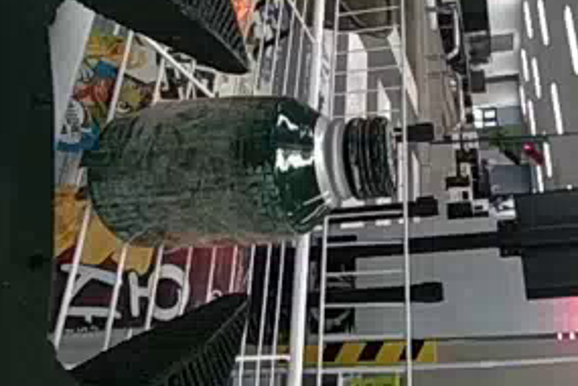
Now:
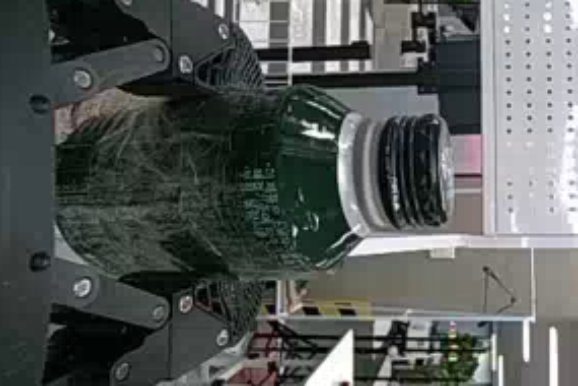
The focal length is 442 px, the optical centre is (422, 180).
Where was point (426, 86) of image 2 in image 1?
[510, 248]
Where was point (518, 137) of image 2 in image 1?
out of view
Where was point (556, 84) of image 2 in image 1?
out of view
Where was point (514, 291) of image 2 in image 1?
out of view
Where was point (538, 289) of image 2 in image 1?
out of view
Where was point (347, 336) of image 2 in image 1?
out of view
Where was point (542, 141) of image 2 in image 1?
out of view
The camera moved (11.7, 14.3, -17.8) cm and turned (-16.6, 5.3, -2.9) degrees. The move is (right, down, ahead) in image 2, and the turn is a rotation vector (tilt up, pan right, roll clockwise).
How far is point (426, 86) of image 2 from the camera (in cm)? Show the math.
Same point in image 1: (510, 248)
Lens distortion: small
Corrected for the turn = (510, 248) rotated by (16.6, -5.3, 2.9) degrees = (467, 122)
Disparity in x = 467 - 426 = 41 px
Pixels from centre = 467 - 422 = 45 px
Depth = (focal length * move right - pixels from centre * move ahead) / disparity = (442 * 11.7 - 45 * (-17.8)) / 41 = (5171.4 - (-801)) / 41 = 5972.4 / 41 = 145.7 cm
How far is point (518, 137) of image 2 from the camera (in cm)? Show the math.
Same point in image 1: out of view, so can't triangulate
Estimated depth: about 53.8 cm
